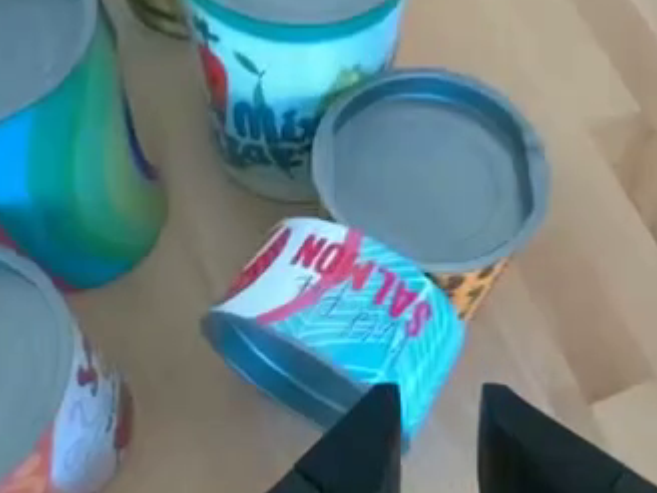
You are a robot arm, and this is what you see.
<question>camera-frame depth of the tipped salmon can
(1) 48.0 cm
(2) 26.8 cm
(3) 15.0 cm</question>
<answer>(3) 15.0 cm</answer>
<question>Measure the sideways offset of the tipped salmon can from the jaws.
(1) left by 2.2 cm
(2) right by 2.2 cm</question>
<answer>(1) left by 2.2 cm</answer>
